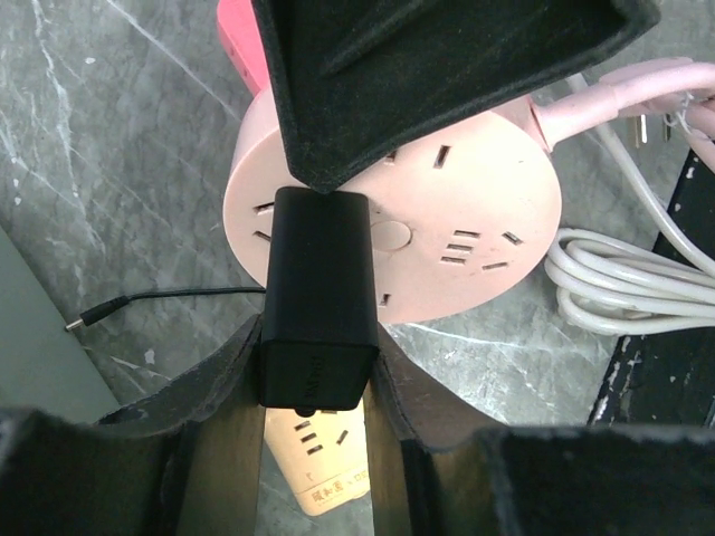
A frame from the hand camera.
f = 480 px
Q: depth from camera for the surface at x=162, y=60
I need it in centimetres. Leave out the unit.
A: 27.7
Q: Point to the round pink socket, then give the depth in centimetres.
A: x=449, y=212, 13.3 centimeters
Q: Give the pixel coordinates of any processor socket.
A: processor socket not found
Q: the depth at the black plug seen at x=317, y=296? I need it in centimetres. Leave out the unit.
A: 10.8
